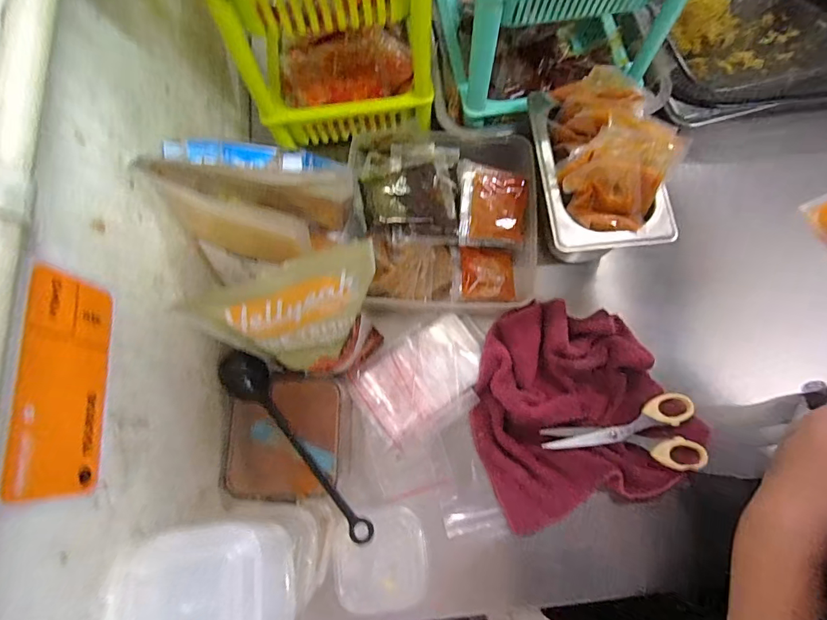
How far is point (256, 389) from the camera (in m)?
0.377
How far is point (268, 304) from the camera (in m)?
0.330
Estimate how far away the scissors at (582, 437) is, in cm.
43.2
